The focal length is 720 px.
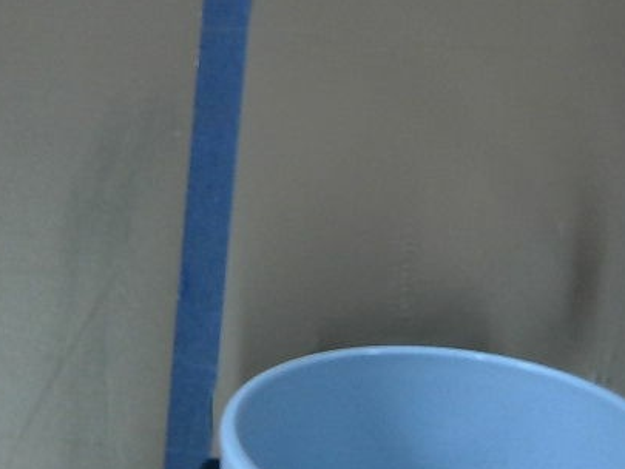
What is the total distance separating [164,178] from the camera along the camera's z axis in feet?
0.520

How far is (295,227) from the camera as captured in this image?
160mm

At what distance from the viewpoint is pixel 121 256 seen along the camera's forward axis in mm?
160

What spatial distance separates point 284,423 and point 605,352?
0.076 metres

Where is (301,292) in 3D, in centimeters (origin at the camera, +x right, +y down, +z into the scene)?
(-0.2, 1.3, 16.1)

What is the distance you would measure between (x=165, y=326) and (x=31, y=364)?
3.0 centimetres

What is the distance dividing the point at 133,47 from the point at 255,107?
0.093ft

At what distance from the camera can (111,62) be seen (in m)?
0.156

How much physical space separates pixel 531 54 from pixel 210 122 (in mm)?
73

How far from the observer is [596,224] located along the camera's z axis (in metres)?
0.160

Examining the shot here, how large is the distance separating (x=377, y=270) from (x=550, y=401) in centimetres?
4.7

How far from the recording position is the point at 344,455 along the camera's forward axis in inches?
5.88

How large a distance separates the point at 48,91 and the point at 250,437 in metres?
0.084

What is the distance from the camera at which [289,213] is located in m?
0.159

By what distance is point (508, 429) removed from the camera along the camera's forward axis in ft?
0.487

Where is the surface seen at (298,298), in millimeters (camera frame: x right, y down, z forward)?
(-3, 14, 161)

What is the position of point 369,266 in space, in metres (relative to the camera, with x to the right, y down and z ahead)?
(0.013, 0.007, 0.161)

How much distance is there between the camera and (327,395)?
15.1cm
